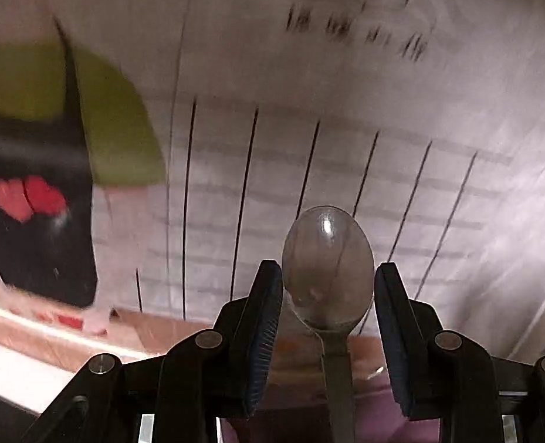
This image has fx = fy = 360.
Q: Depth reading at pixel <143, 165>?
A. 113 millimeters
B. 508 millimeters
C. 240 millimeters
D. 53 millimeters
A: C.
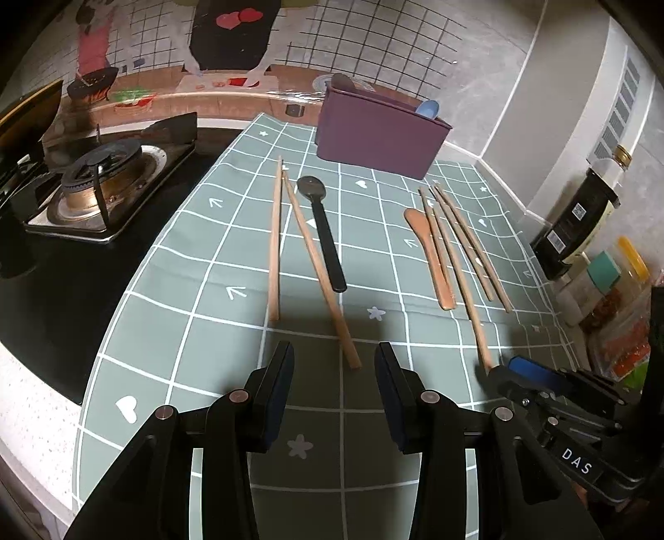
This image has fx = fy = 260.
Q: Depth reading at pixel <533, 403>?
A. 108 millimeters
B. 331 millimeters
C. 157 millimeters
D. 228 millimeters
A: A.
